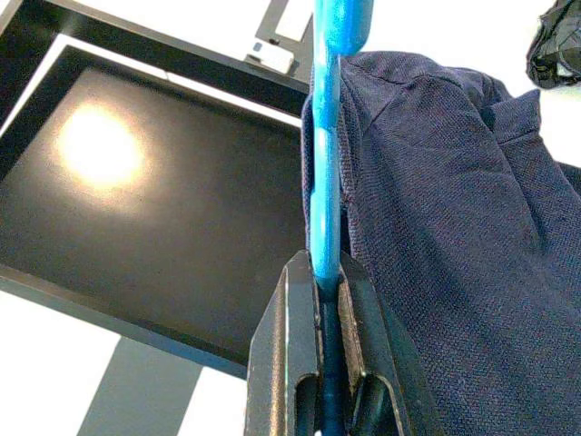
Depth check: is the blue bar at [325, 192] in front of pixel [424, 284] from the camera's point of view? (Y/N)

Y

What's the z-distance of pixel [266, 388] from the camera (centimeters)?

6.3 cm

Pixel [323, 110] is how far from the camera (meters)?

0.079 m

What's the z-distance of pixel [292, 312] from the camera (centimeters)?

7.5 cm

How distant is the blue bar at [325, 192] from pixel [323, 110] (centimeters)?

1.8 cm

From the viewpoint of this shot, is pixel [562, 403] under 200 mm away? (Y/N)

Y

